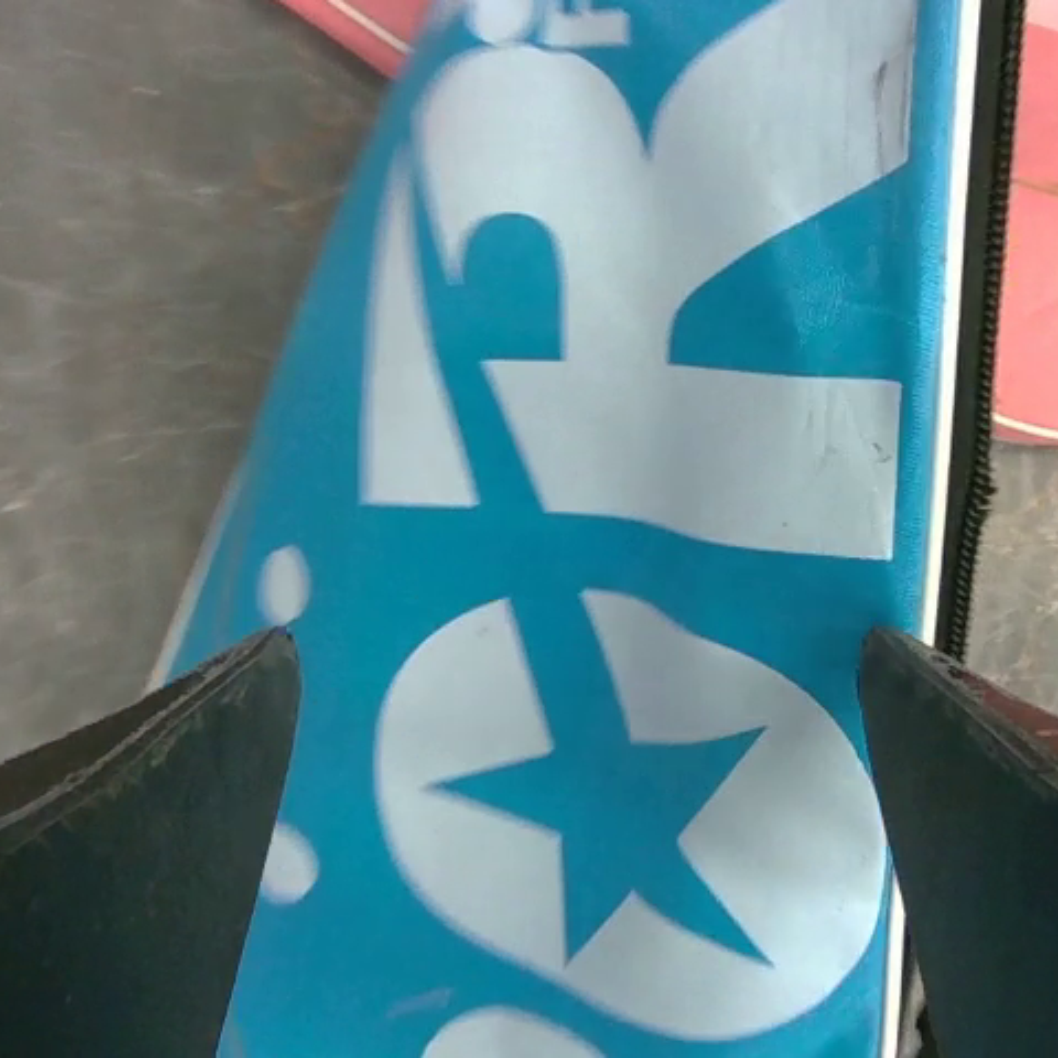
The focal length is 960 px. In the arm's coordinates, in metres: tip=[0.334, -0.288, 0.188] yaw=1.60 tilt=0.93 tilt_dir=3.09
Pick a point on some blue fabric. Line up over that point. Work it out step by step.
Blue fabric: pixel (574, 527)
Spot straight below the gripper: (568, 642)
Gap right in the picture ≈ 0.001 m
Gap up in the picture ≈ 0.021 m
Picture right, in the arm's axes = (cos(yaw), sin(yaw)) = (cos(1.60), sin(1.60)) = (-0.029, 1.000)
Picture up, in the arm's axes = (-sin(yaw), cos(yaw)) = (-1.000, -0.029)
Move = gap right · picture right + gap up · picture up = 0.001 · (-0.029, 1.000) + 0.021 · (-1.000, -0.029) = (-0.021, 0.000) m
New position = tip + move = (0.334, -0.288) + (-0.021, 0.000) = (0.313, -0.288) m
Length of the move = √((-0.021)² + 0.000²) = 0.021 m
Lined up before the move (within 0.02 m)? 0.021 ≥ 0.02, so no
